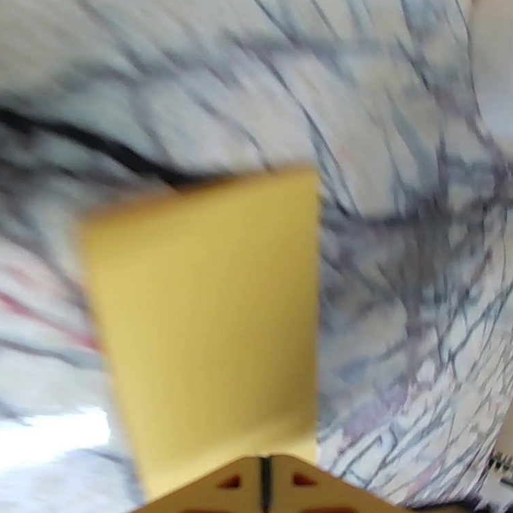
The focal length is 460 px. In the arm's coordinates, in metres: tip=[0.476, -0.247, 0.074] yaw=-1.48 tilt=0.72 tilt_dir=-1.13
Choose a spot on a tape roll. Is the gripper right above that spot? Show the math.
Tape roll: at (511, 30)
Where the gripper would land: (112, 354)
Gap right in the picture: about 0.238 m
Gap up in the picture: about 0.145 m
Picture right, in the arm's axes = (cos(yaw), sin(yaw)) = (cos(-1.48), sin(-1.48)) = (0.091, -0.996)
Picture up, in the arm's axes = (-sin(yaw), cos(yaw)) = (0.996, 0.091)
Move = gap right * picture right + gap up * picture up = 0.238 * (0.091, -0.996) + 0.145 * (0.996, 0.091) = (0.166, -0.224) m
Target = tip + move = (0.476, -0.247) + (0.166, -0.224) = (0.642, -0.471) m
Distance to move = sqrt(0.166^2 + (-0.224)^2) = 0.279 m
Lined up (within 0.02 m)? 0.279 >= 0.02, so no
